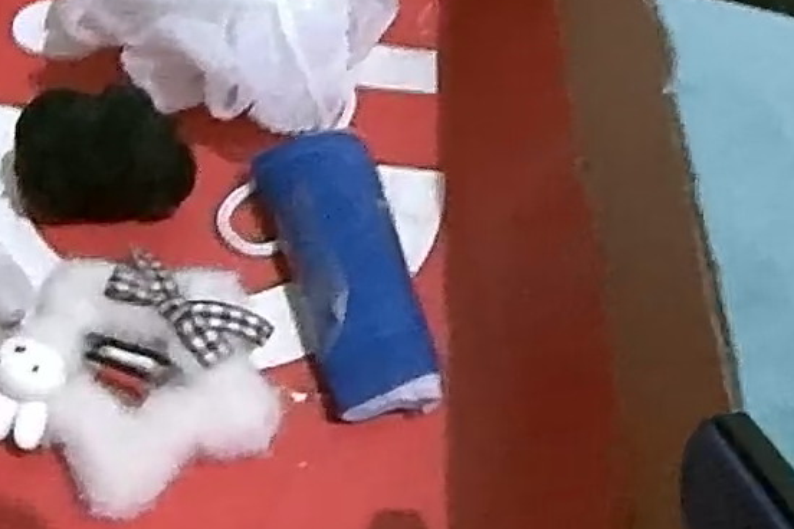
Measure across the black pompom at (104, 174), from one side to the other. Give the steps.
True span ≈ 3.2 cm
Edge pixels: (101, 92), (106, 222)
Apparent span = √((106 - 101)² + (222 - 92)²) = 130 px
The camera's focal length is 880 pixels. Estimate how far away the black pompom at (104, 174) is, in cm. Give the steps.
Depth = focal length × true span / apparent span = 880 × 3.2 / 130 = 21.7 cm
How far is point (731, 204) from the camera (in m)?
0.250
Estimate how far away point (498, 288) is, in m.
0.207
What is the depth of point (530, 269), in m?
0.204
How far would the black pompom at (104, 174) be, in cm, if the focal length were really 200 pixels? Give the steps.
Depth = focal length × true span / apparent span = 200 × 3.2 / 130 = 4.9 cm
